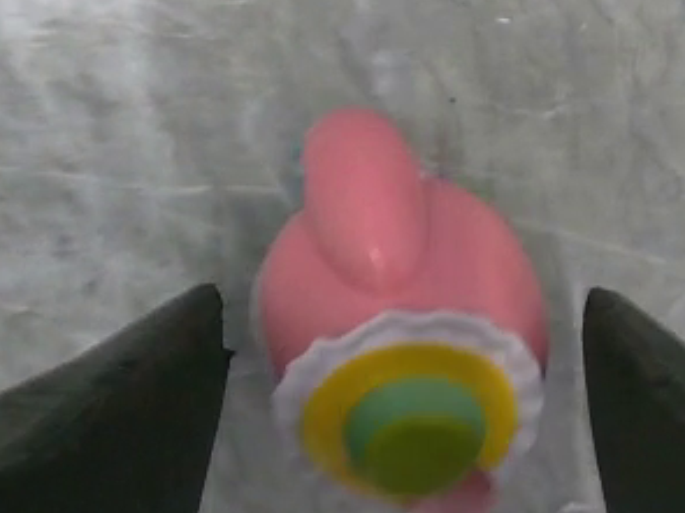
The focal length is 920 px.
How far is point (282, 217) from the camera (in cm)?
15.8
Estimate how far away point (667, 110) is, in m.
0.16
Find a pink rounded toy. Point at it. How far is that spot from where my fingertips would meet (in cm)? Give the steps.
Where the fingertips would meet: pixel (400, 310), depth ≈ 14.9 cm
Pink rounded toy: pixel (398, 312), depth ≈ 10.7 cm
Forward = object depth − fingertip depth = 10.7 − 14.9 = -4.2 cm
Right of the fingertips ≈ 0.1 cm
Down from the fingertips ≈ -0.5 cm
Total distance = √(forward² + right² + down²) = √((-4.2)² + 0.1² + (-0.5)²) = 4.2 cm
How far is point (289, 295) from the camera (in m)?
0.12
